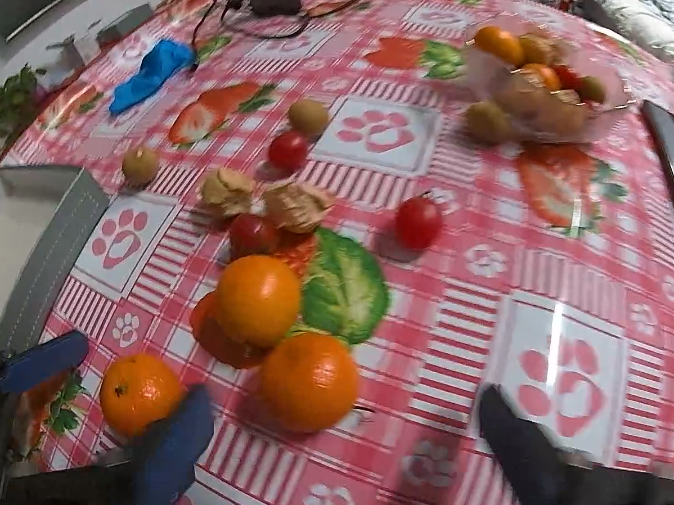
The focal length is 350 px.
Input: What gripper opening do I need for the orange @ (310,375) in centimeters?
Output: 3.4 centimetres
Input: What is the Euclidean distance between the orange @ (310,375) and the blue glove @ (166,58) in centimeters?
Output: 34.5 centimetres
